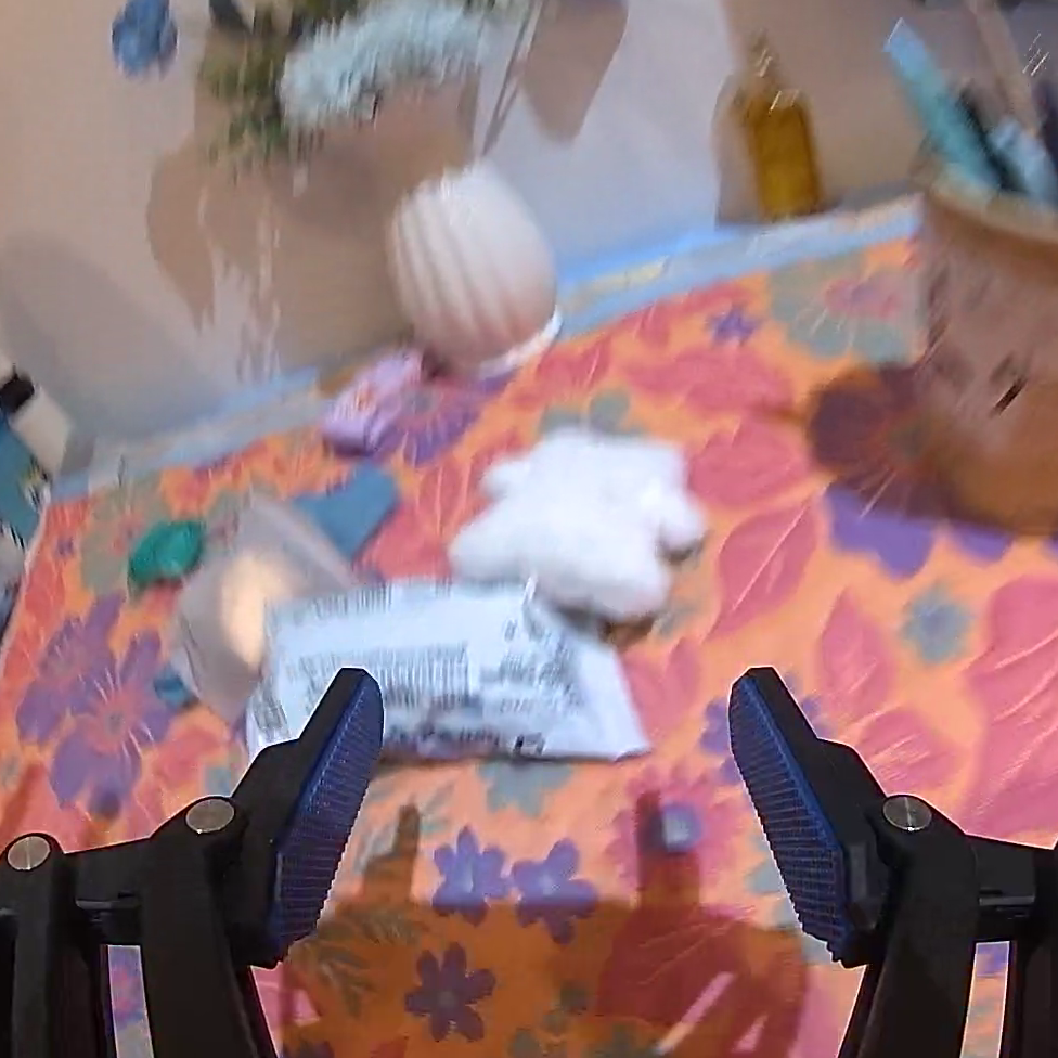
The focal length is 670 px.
In the picture, is moving to the blue cloth located at (355,511) from the centre a move away from or towards the left edge? -> Towards.
Should a rope on the blue cloth located at (355,511) be pulled rightwards to centre it in the frame? -> Yes.
If you rotated the image a half turn, which side of the yellow bottle located at (779,142) would the white fluffy soft toy be on, left or right? -> Right.
Compared with the white ribbed vase, does the white fluffy soft toy need the focus ring turned more toward minimum focus? -> Yes.
